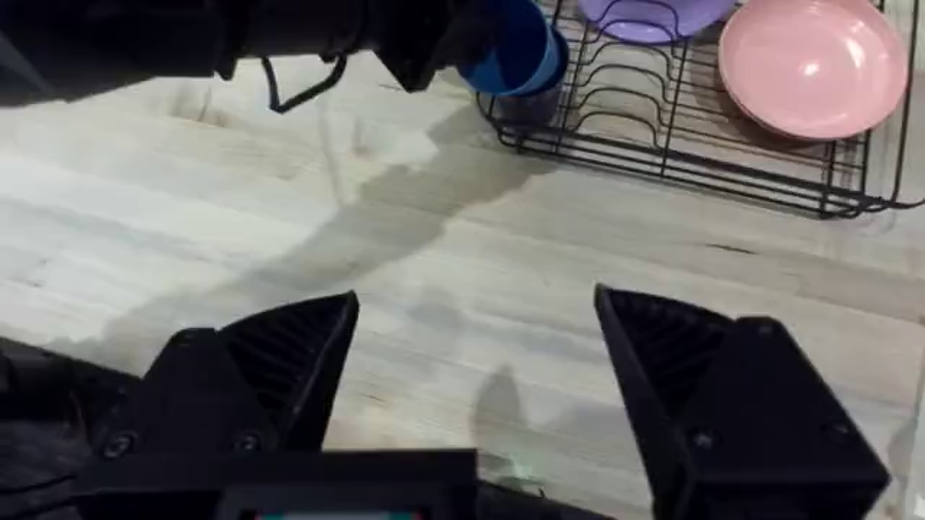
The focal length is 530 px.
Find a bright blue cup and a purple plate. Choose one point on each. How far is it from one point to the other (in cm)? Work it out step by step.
Bright blue cup: at (518, 65), depth ≈ 42.5 cm
Purple plate: at (638, 20), depth ≈ 58.2 cm
Offset in the image plane ≈ 18.0 cm
Depth offset = 58.2 − 42.5 = 15.7 cm
Total distance = √(offset in the image plane² + depth offset²) = √(18.0² + 15.7²) = 23.9 cm
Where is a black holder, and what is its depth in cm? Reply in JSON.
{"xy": [651, 123], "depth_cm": 57.3}
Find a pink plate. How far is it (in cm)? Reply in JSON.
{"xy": [814, 67], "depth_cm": 54.7}
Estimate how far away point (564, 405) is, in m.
0.513
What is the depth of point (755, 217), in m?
0.540
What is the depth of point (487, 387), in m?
0.523
